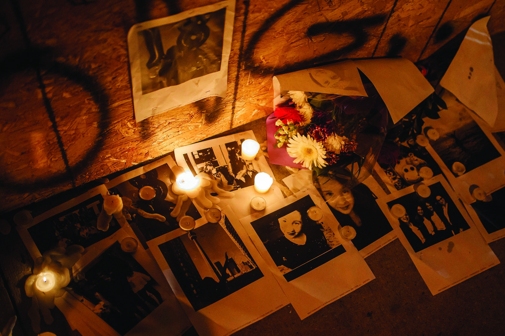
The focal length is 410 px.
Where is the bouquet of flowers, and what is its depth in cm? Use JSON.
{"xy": [341, 115], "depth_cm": 92.7}
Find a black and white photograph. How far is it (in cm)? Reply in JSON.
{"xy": [439, 234], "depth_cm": 104.1}
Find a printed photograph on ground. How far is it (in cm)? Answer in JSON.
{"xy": [209, 263], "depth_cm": 94.4}
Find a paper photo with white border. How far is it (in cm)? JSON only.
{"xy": [123, 307], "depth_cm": 88.2}
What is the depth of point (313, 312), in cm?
93.9
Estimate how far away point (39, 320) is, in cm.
85.2
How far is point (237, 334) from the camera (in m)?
0.906
